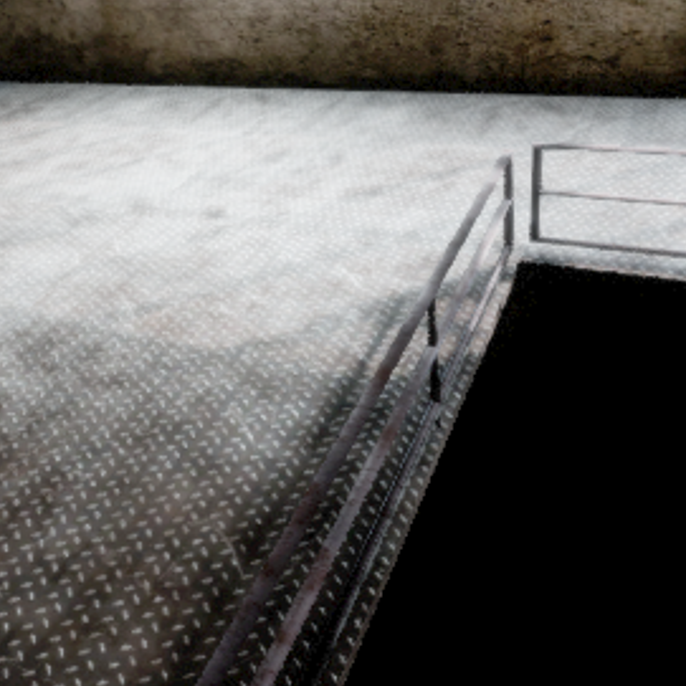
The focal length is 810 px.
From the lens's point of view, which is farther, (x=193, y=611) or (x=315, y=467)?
(x=315, y=467)

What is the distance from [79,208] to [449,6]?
3282 millimetres

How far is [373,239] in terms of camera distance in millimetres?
4805

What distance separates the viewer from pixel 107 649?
9.08ft

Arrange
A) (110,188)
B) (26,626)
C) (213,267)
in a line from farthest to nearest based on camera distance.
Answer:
1. (110,188)
2. (213,267)
3. (26,626)

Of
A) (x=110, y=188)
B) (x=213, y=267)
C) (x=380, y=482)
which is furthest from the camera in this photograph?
(x=110, y=188)

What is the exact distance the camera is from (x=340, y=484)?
3275 mm

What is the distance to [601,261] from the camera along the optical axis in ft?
14.4

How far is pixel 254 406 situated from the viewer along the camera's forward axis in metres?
3.68

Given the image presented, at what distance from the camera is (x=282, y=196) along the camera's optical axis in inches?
212

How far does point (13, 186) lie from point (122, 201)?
1.11 metres

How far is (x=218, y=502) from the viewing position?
324 centimetres

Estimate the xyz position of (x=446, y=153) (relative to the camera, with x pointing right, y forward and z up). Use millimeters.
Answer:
(714, 5697, 1362)

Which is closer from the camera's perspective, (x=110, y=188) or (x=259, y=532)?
(x=259, y=532)

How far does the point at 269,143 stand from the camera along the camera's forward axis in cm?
618

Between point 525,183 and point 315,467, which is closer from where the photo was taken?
point 315,467

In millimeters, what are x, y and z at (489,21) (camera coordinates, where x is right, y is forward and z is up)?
(1130, 6185, 2523)

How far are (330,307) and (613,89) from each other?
3.34 meters

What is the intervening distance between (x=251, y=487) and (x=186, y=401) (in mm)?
650

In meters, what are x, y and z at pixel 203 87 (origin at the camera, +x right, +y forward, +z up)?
(-1.36, 7.51, 2.50)

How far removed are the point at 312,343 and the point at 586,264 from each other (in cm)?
152

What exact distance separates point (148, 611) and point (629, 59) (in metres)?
5.16

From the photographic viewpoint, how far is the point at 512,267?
14.5ft
